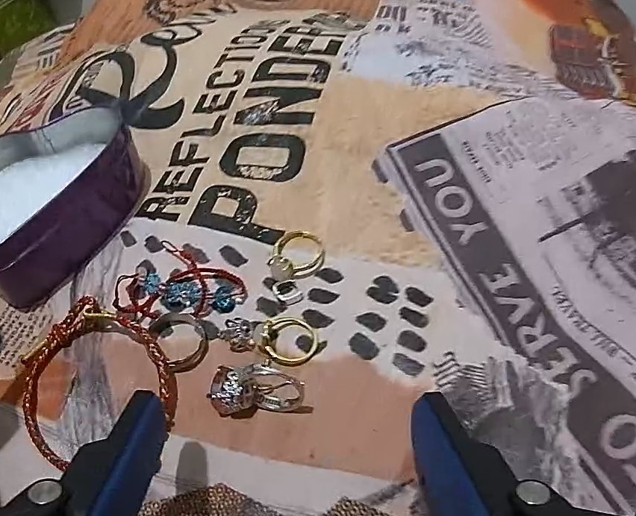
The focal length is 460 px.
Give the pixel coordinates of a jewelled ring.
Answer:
(234,390)

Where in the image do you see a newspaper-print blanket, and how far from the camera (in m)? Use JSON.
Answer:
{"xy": [559, 211], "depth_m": 0.186}

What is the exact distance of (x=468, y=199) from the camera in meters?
0.194

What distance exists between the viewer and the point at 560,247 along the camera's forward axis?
17.8 centimetres

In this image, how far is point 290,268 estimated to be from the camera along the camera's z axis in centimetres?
18.1

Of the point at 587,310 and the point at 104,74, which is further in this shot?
the point at 104,74

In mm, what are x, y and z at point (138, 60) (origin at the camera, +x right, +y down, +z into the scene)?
(-119, -137, 277)

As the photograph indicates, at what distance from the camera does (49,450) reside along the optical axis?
12.5cm

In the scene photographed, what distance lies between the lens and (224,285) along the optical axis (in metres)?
0.176

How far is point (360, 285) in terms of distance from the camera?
17.5cm

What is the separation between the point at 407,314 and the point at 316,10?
1.242 feet

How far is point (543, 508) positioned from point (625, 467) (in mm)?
64

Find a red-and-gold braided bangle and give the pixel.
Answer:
[104, 375]

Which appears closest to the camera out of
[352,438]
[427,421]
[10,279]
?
[427,421]

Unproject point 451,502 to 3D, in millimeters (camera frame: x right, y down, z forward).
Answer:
(28, 50, 83)

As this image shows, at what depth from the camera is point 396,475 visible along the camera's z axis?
0.406 ft

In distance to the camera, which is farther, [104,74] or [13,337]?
[104,74]

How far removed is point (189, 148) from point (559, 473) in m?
0.214

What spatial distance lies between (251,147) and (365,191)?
60 mm

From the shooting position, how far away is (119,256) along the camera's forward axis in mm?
183
